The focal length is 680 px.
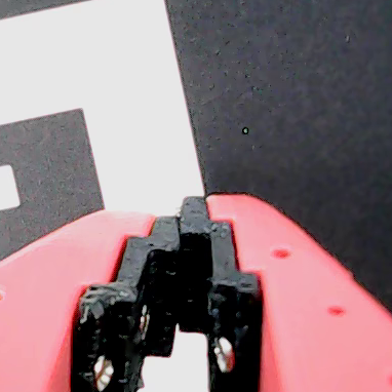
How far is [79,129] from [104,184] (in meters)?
0.01

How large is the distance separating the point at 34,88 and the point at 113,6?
0.02 meters

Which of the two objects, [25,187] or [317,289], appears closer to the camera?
[317,289]

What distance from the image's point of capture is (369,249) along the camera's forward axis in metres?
0.13

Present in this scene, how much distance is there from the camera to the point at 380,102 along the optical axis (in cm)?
13.1

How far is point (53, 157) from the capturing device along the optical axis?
132mm

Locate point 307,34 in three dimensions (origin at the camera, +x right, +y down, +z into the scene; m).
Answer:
(0.022, -0.032, 0.131)

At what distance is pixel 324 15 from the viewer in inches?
5.16

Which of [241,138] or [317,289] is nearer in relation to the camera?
[317,289]

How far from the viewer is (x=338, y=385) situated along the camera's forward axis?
0.07 metres

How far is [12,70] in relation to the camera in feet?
0.43

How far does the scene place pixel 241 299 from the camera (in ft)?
0.27

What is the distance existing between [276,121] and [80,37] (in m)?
0.04

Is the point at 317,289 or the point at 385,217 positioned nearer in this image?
the point at 317,289

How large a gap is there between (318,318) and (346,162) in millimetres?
60

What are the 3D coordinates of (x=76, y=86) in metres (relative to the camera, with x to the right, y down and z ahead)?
(-0.023, -0.022, 0.132)

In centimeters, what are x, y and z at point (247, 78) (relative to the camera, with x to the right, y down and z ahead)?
(1.0, -2.3, 13.2)

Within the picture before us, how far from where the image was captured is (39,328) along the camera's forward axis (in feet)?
0.24

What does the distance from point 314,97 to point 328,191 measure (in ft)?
0.06

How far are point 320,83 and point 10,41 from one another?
0.203ft

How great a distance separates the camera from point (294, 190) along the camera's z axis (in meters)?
0.13
